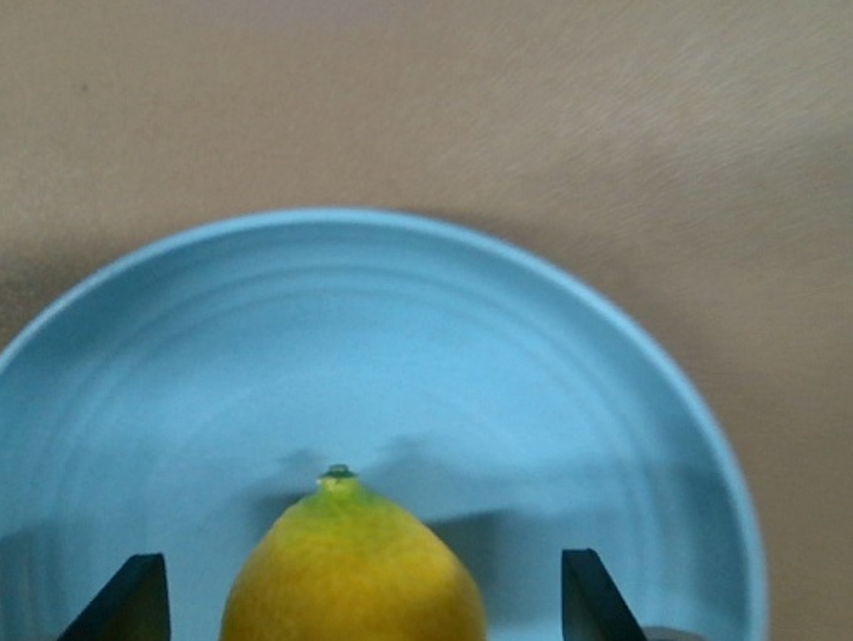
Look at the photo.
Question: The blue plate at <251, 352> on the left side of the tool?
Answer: Yes

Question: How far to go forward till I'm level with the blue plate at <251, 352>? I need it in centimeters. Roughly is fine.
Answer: Roughly 1 centimeter

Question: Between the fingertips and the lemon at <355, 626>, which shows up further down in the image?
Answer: The lemon at <355, 626>

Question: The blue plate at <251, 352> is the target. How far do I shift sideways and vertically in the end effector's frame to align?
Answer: Left by 0.029 meters and up by 0.050 meters

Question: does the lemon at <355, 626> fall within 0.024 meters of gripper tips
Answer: No

